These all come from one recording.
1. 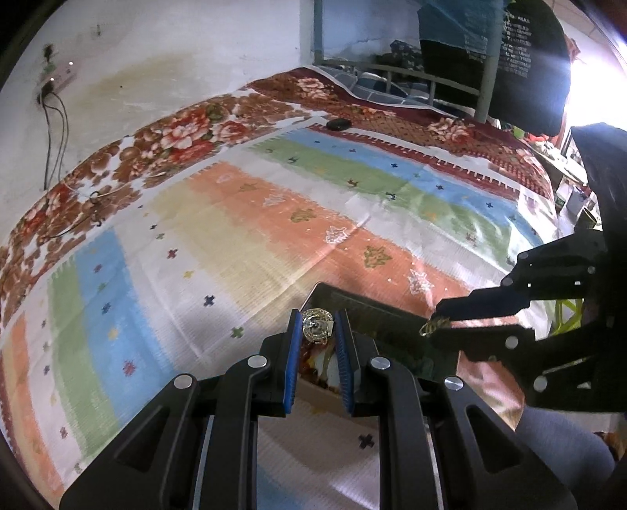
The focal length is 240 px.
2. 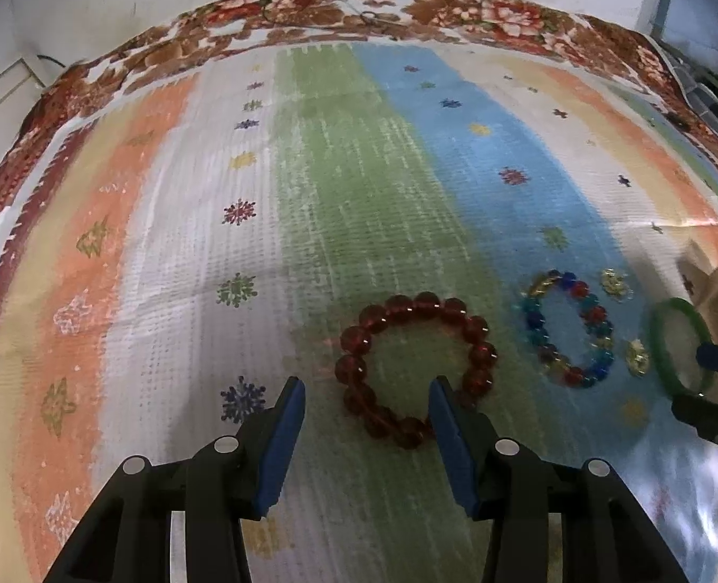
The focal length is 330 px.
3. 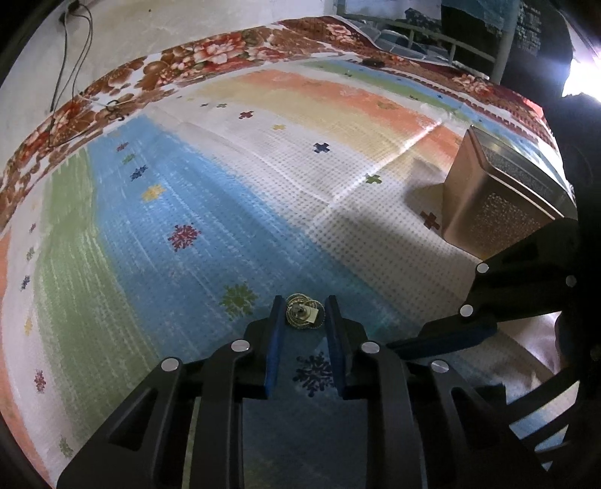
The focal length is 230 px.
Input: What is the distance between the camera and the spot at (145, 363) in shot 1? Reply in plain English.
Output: Somewhere near 8.2 inches.
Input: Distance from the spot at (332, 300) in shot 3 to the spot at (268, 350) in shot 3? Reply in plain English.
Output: That's roughly 1.8 inches.
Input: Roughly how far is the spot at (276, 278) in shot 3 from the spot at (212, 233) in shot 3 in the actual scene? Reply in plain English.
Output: Roughly 2.1 inches.
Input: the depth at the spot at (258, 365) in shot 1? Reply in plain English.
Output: Around 3.0 inches.
